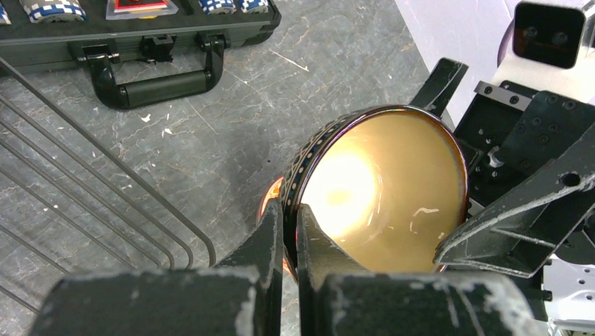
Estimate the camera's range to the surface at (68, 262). 0.269 m.
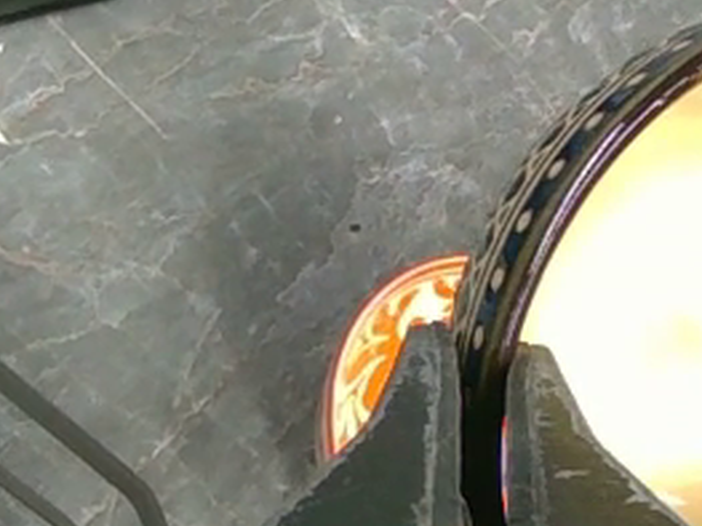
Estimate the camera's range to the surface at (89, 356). 0.366 m.
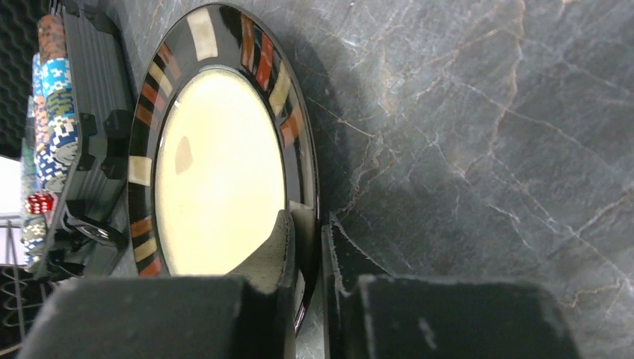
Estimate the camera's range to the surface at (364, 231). 0.142 m.
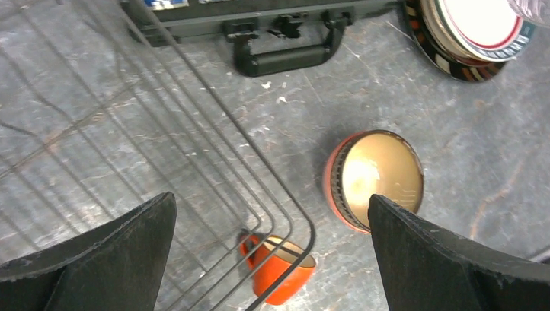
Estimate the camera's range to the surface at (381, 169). 0.393 m.
